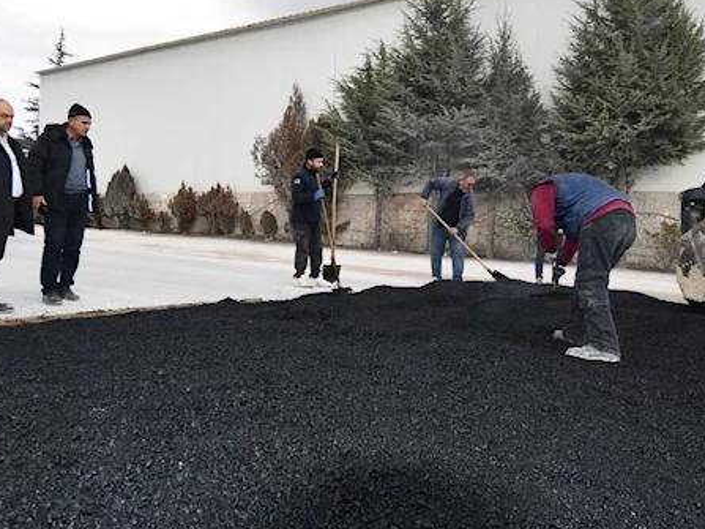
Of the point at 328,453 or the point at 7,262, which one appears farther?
the point at 7,262

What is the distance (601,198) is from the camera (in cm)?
370

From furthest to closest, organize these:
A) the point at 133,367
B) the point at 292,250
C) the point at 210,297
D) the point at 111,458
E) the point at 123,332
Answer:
the point at 292,250 → the point at 210,297 → the point at 123,332 → the point at 133,367 → the point at 111,458

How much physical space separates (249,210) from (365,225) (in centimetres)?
378

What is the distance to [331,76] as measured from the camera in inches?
630

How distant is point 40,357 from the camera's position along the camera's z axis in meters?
3.23

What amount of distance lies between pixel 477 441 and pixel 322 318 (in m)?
2.34

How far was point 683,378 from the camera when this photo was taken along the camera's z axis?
130 inches

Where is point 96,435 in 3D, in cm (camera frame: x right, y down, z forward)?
(-84, 56, 235)

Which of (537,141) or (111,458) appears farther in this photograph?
(537,141)

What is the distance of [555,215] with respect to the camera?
3.75m

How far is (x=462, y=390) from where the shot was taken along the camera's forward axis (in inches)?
114

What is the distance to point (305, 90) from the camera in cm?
1653

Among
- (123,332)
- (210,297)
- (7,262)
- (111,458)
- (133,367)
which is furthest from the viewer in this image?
(7,262)

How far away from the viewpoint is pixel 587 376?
320 centimetres

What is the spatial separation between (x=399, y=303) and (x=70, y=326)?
7.62 feet

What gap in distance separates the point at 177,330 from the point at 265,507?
84.9 inches

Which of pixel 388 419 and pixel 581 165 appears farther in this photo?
pixel 581 165

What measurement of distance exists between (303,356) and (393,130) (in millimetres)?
10611

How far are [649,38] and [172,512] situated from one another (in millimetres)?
10845

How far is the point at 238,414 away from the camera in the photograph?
2.53 metres

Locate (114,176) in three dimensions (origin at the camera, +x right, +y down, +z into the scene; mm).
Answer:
(-7046, -2622, 21114)

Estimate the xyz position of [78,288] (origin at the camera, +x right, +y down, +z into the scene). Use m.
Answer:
(-2.61, 0.23, 6.78)
